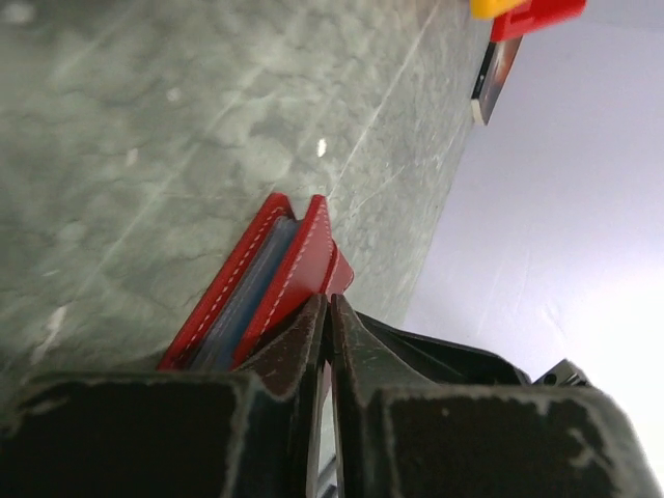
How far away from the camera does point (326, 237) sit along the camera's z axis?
14.0cm

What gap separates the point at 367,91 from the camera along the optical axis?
0.173 m

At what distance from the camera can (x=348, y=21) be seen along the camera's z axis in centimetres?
13.7

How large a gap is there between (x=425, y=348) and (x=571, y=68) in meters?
0.652

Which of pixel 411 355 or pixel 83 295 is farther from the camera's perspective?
pixel 411 355

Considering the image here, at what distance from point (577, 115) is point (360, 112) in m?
0.587

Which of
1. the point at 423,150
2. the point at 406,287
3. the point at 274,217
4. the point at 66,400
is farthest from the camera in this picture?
the point at 406,287

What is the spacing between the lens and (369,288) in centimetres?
30.8

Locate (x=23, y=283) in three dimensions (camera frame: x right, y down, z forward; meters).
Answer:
(-0.049, 0.005, 0.064)

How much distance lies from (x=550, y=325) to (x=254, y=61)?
610 millimetres

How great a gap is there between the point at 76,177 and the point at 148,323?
40mm

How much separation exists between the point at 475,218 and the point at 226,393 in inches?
25.53

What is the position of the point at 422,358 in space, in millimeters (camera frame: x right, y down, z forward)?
(38, 44, 166)

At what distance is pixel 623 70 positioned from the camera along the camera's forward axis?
604 mm

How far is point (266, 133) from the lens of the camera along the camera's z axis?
0.114m

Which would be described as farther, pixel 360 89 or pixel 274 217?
pixel 360 89

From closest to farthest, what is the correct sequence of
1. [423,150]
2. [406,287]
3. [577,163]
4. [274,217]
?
1. [274,217]
2. [423,150]
3. [406,287]
4. [577,163]

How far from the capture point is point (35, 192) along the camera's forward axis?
0.201ft

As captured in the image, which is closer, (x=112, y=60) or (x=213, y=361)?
(x=112, y=60)

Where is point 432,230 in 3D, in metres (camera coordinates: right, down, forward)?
(0.143, -0.029, 0.575)

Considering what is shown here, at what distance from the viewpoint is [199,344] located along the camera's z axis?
10.7 cm

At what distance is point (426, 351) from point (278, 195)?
0.091 m

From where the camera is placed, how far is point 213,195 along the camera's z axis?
0.332ft
